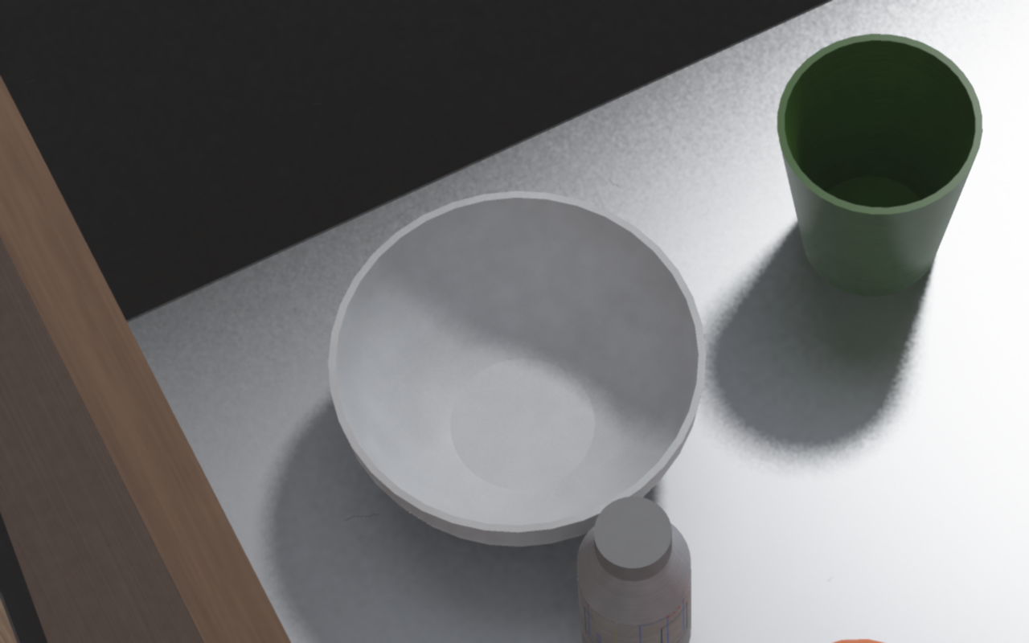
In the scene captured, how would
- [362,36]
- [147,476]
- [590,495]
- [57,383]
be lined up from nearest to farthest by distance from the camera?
1. [147,476]
2. [57,383]
3. [590,495]
4. [362,36]

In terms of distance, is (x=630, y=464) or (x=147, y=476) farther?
(x=630, y=464)

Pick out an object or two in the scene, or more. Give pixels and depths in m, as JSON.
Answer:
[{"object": "bottle", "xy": [634, 576], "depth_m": 1.656}]

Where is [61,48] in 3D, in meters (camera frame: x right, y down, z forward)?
(-0.203, -0.123, 1.937)

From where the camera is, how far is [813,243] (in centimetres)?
177.9

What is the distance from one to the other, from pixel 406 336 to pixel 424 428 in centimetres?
3.9

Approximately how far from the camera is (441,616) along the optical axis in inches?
68.89

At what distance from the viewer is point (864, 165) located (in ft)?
5.97

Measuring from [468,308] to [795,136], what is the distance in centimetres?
15.4

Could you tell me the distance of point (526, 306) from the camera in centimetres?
179.4

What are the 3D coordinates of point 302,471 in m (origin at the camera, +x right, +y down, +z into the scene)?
(-0.087, 0.062, 1.780)

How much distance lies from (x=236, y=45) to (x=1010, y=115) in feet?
1.25

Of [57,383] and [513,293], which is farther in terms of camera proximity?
[513,293]

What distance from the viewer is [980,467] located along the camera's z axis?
1770 millimetres

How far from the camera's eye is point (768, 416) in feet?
5.85

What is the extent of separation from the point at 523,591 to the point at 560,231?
0.15 m

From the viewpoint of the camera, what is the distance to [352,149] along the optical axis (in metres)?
2.14

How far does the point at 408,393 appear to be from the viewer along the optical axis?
1780 mm
